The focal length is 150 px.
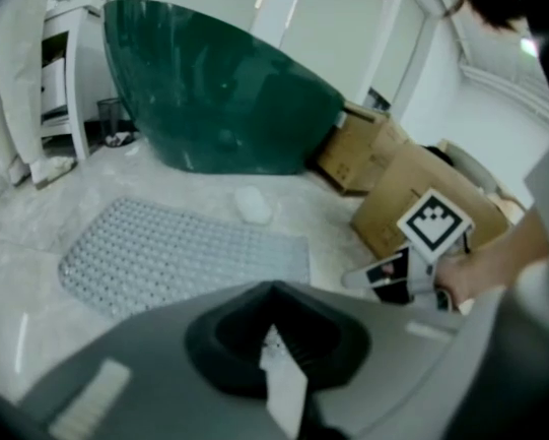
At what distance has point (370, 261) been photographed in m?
0.556

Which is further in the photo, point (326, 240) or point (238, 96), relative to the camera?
point (326, 240)

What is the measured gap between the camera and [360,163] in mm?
740

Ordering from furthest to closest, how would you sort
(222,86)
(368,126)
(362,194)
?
(362,194) > (368,126) > (222,86)

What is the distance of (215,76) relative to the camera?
32.5 cm

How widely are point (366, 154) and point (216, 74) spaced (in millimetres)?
771

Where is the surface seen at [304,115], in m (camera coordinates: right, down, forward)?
(0.137, -0.455, 0.573)

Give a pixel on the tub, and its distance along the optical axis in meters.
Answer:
(217, 87), 0.356 meters

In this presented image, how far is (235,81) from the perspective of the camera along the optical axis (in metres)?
0.362

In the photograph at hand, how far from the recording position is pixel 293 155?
2.479 ft

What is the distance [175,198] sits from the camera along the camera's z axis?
1.543ft

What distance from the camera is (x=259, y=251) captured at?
43.3cm

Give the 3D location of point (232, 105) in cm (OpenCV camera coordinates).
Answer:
(-14.0, -38.6, 42.3)

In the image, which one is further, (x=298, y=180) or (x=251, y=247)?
(x=298, y=180)

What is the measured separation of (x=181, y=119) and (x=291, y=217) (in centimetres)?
53.9

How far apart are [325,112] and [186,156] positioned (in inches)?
25.86

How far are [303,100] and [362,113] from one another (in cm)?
39.9

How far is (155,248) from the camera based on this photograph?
0.328m
